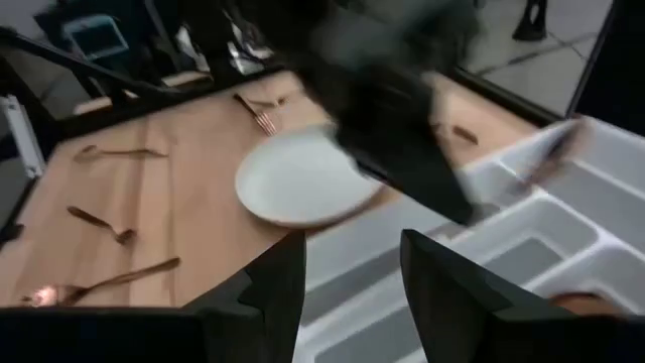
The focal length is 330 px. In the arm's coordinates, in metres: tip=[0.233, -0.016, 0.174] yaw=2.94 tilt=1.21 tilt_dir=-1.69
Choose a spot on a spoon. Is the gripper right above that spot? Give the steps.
Spoon: pixel (54, 295)
Going straight down, the gripper lands: below the picture
Gap right in the picture ≈ -0.353 m
Gap up in the picture ≈ 0.115 m
Picture right, in the arm's axes = (cos(yaw), sin(yaw)) = (cos(2.94), sin(2.94)) = (-0.980, 0.200)
Picture up, in the arm's axes = (-sin(yaw), cos(yaw)) = (-0.200, -0.980)
Move = gap right × picture right + gap up × picture up = -0.353 × (-0.980, 0.200) + 0.115 × (-0.200, -0.980) = (0.323, -0.183) m
New position = tip + move = (0.233, -0.016) + (0.323, -0.183) = (0.556, -0.199) m
Length of the move = √(0.323² + (-0.183)²) = 0.371 m
Lined up (within 0.02 m)? 0.371 ≥ 0.02, so no
